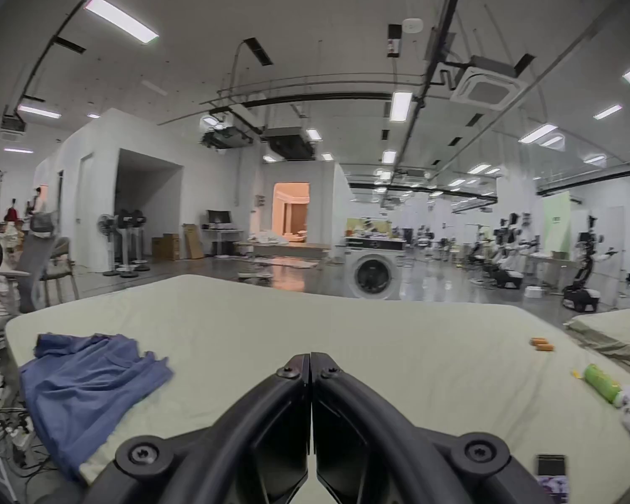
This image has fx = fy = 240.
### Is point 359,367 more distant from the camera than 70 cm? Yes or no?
No.

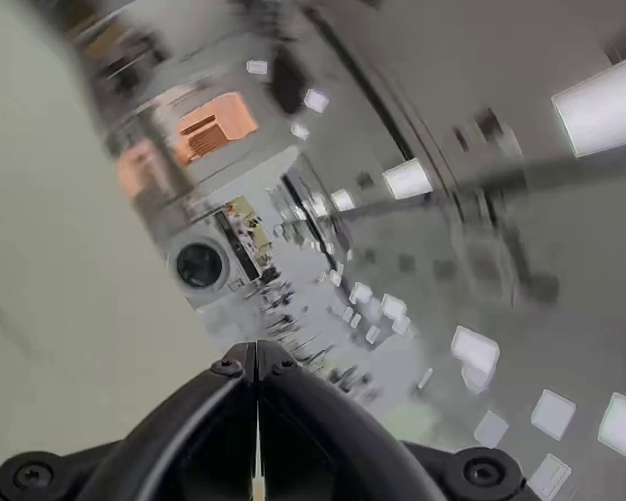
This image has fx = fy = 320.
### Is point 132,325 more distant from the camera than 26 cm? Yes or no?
Yes.

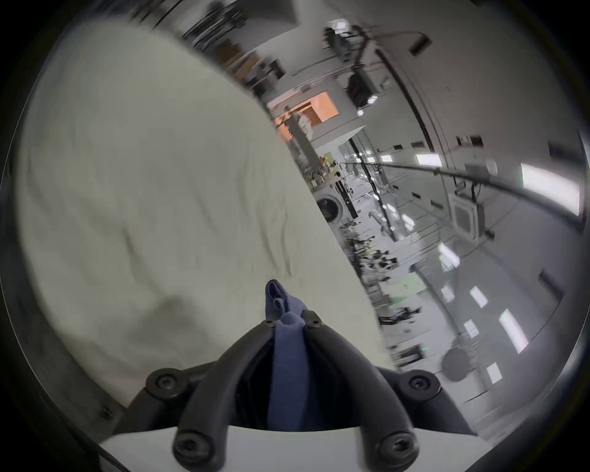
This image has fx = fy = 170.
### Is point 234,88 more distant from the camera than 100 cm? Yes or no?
No.

